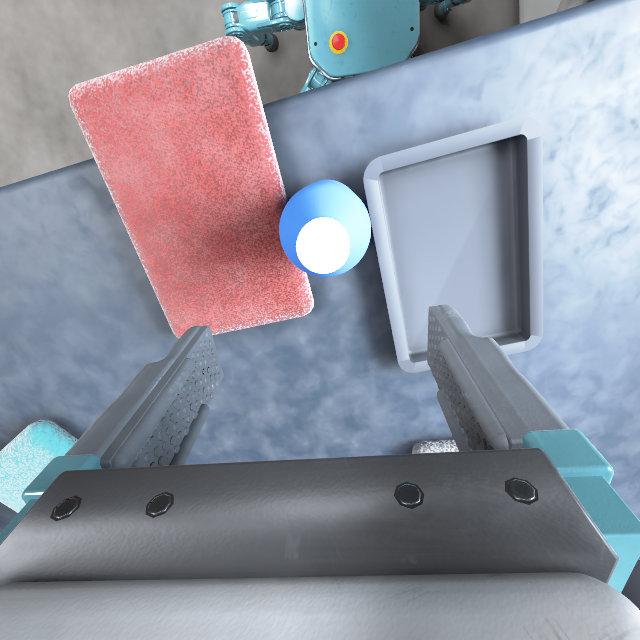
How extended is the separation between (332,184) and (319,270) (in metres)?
0.095

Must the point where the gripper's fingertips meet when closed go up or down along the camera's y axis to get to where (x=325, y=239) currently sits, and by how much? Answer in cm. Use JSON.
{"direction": "up", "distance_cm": 7.2}

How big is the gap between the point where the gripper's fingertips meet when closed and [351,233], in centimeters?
16.9

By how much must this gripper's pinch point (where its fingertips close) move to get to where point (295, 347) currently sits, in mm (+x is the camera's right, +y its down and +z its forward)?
(-39, 34, 394)

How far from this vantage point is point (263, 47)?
1.083 metres

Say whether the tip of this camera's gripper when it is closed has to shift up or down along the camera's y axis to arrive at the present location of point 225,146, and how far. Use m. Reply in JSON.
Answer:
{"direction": "up", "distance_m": 0.214}

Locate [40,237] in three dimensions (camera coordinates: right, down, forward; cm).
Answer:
(-40.3, -11.9, 49.0)

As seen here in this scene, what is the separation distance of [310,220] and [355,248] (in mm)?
57

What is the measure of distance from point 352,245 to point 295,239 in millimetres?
51

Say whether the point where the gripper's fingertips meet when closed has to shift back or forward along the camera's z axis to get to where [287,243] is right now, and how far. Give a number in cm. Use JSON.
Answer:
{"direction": "forward", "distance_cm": 16.5}

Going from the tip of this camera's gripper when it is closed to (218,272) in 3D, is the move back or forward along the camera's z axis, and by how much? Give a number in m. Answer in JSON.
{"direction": "forward", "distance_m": 0.307}

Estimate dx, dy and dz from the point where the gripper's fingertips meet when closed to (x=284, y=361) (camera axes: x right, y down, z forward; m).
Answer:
(-0.058, 0.058, 0.405)

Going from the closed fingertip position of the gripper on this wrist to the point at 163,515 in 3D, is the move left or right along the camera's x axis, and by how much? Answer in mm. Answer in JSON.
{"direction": "left", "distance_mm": 27}

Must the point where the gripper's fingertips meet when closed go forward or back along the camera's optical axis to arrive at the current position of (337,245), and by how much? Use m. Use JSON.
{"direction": "forward", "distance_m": 0.108}

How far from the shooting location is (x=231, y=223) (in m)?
0.434

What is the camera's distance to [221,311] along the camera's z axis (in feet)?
1.584

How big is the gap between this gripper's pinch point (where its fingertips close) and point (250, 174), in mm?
328

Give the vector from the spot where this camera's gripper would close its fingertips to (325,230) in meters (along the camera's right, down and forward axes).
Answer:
(0.004, -0.078, 0.104)

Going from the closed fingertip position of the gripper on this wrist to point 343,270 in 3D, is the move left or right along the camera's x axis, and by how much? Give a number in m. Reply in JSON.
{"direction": "right", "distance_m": 0.023}

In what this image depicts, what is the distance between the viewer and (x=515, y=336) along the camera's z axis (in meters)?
0.512
